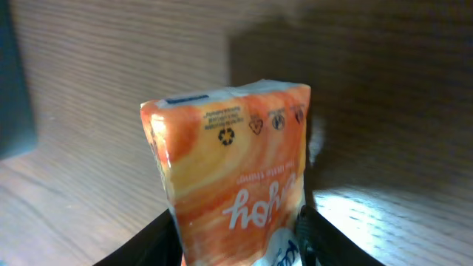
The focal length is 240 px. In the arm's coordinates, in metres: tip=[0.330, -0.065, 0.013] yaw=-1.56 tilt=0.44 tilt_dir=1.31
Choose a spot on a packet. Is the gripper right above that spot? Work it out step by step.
Packet: pixel (225, 134)
Going straight down, the gripper lands at: (235, 218)
Error right in the image ≈ 0.003 m
Error up in the image ≈ 0.041 m
Image right, in the arm's axes = (cos(yaw), sin(yaw)) = (cos(-1.56), sin(-1.56)) = (0.011, -1.000)
Image up, in the arm's axes = (-sin(yaw), cos(yaw)) = (1.000, 0.011)
Move = error right × image right + error up × image up = 0.003 × (0.011, -1.000) + 0.041 × (1.000, 0.011) = (0.041, -0.003) m
Goal = tip + move = (0.330, -0.065) + (0.041, -0.003) = (0.371, -0.068) m
Distance to move = √(0.041² + (-0.003)²) = 0.041 m
Lined up (within 0.02 m)? 0.041 ≥ 0.02, so no
